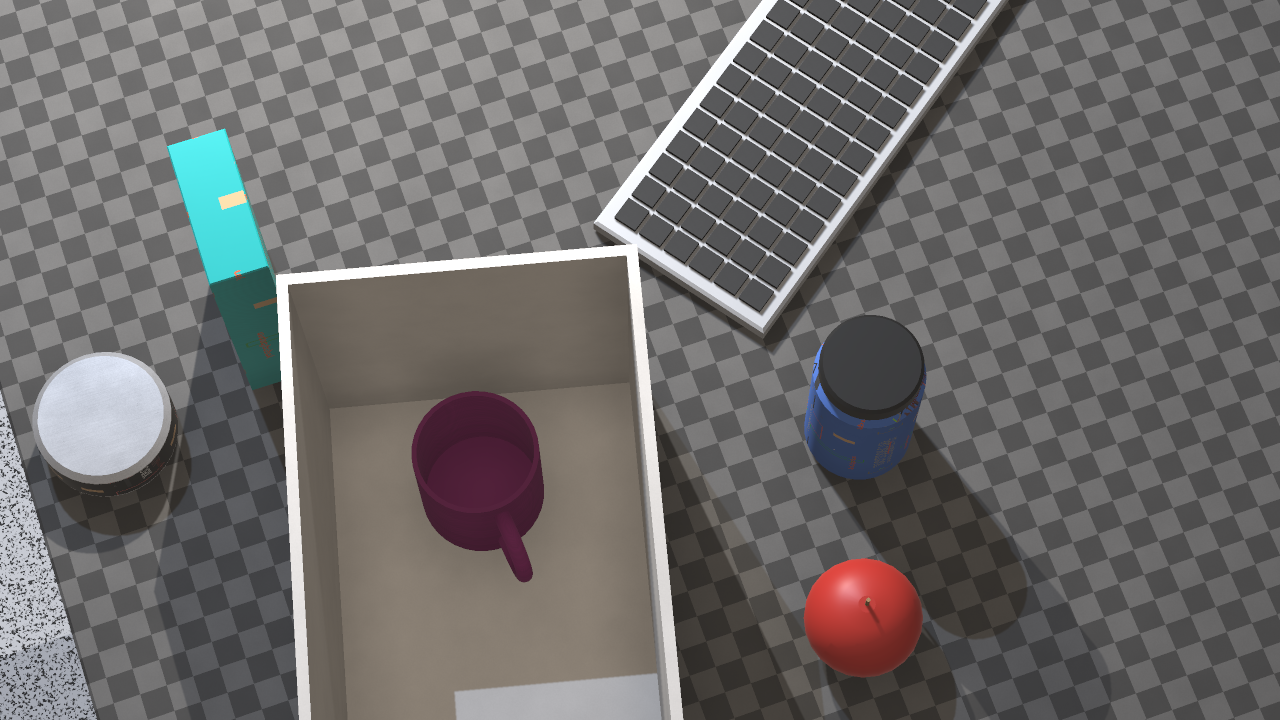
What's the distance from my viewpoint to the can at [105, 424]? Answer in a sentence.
The depth is 1.74 metres.

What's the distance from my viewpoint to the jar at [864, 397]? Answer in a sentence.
The depth is 1.65 metres.

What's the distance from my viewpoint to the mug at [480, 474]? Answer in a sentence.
The depth is 1.76 metres.

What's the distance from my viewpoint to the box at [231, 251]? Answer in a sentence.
The depth is 1.62 metres.

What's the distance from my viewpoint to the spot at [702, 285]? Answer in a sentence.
The depth is 1.80 metres.

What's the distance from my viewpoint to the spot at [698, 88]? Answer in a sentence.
The depth is 1.84 metres.

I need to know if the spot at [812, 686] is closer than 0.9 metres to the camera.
No

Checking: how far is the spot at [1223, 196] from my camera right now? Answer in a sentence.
Its depth is about 1.83 metres.

